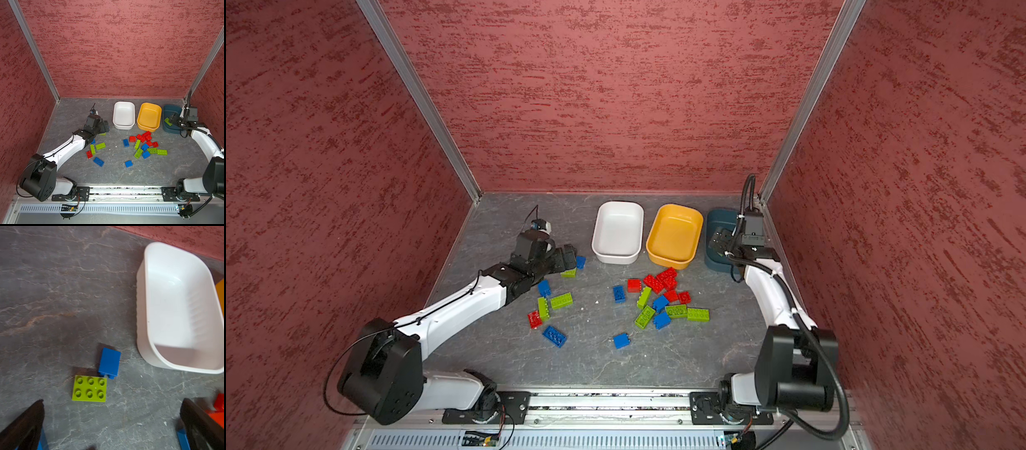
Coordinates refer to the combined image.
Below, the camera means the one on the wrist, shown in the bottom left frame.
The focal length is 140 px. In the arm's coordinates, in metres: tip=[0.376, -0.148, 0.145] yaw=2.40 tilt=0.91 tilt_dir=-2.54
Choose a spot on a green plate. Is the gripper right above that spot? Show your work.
Green plate: pixel (89, 388)
Where the gripper would land: (89, 400)
Error right in the picture: about 0.000 m
Error up in the picture: about 0.015 m
Picture right, in the arm's axes = (cos(yaw), sin(yaw)) = (cos(2.40), sin(2.40)) = (-0.737, 0.675)
Picture up, in the arm's axes = (-sin(yaw), cos(yaw)) = (-0.675, -0.737)
Move = error right * picture right + error up * picture up = 0.000 * (-0.737, 0.675) + 0.015 * (-0.675, -0.737) = (-0.010, -0.011) m
New position = tip + move = (0.376, -0.148) + (-0.010, -0.011) = (0.366, -0.159) m
Distance to move = sqrt((-0.010)^2 + (-0.011)^2) = 0.015 m
Lined up (within 0.02 m)? 0.015 < 0.02, so yes
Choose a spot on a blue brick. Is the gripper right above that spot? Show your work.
Blue brick: pixel (109, 363)
Where the gripper would land: (89, 400)
Error right in the picture: about 0.030 m
Error up in the picture: about 0.050 m
Picture right, in the arm's axes = (cos(yaw), sin(yaw)) = (cos(2.40), sin(2.40)) = (-0.737, 0.675)
Picture up, in the arm's axes = (-sin(yaw), cos(yaw)) = (-0.675, -0.737)
Move = error right * picture right + error up * picture up = 0.030 * (-0.737, 0.675) + 0.050 * (-0.675, -0.737) = (-0.056, -0.017) m
New position = tip + move = (0.376, -0.148) + (-0.056, -0.017) = (0.320, -0.165) m
Distance to move = sqrt((-0.056)^2 + (-0.017)^2) = 0.059 m
Lined up (within 0.02 m)? 0.059 >= 0.02, so no
